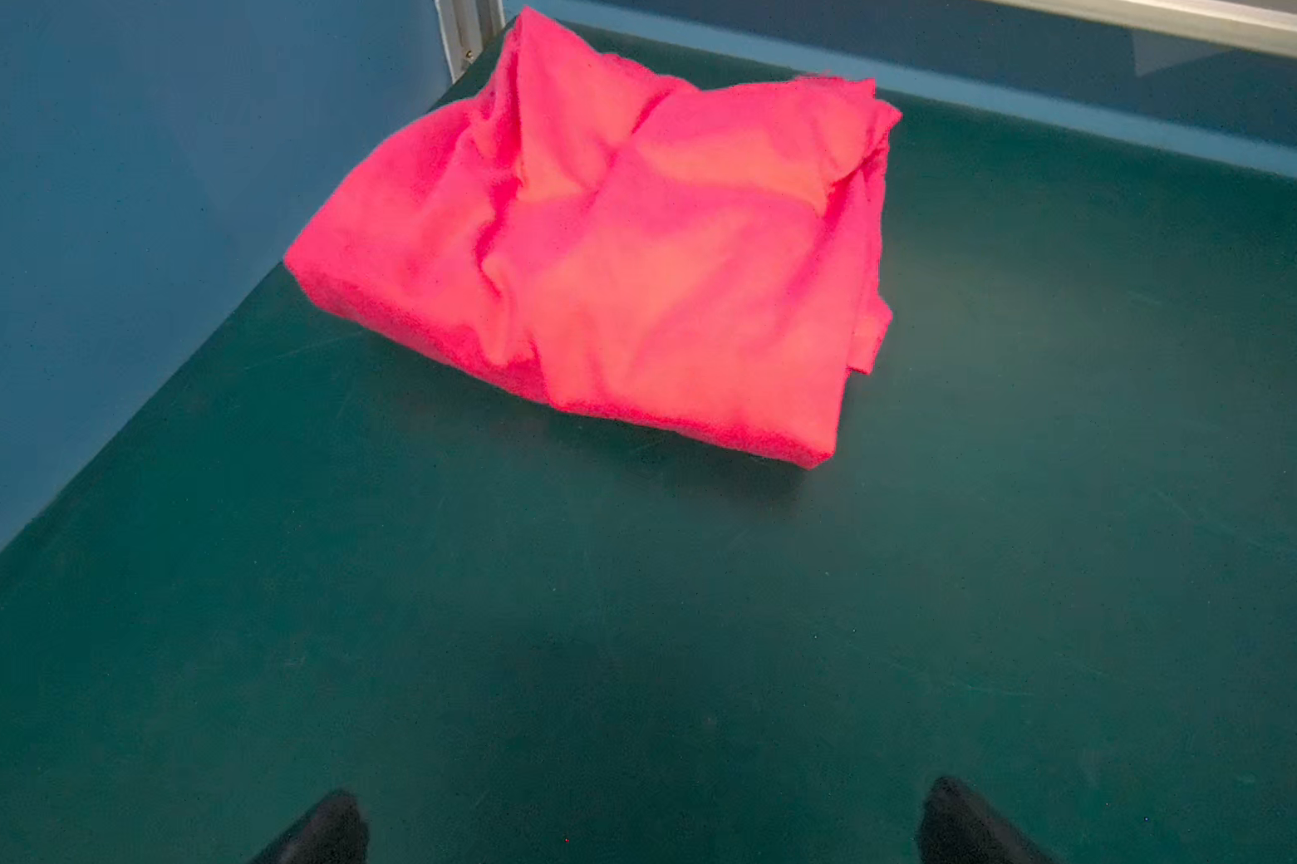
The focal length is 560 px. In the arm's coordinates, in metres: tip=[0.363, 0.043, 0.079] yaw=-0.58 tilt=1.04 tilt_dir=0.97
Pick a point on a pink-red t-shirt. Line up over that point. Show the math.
Pink-red t-shirt: at (610, 241)
Going straight down, the gripper lands at: (624, 814)
Error right in the image ~ -0.008 m
Error up in the image ~ 0.165 m
Image right, in the arm's axes = (cos(yaw), sin(yaw)) = (cos(-0.58), sin(-0.58)) = (0.836, -0.548)
Image up, in the arm's axes = (-sin(yaw), cos(yaw)) = (0.548, 0.836)
Move = error right * image right + error up * image up = -0.008 * (0.836, -0.548) + 0.165 * (0.548, 0.836) = (0.084, 0.142) m
New position = tip + move = (0.363, 0.043) + (0.084, 0.142) = (0.447, 0.185) m
Distance to move = sqrt(0.084**2 + 0.142**2) = 0.165 m
Lined up to begin with (within 0.02 m)? 0.165 >= 0.02, so no
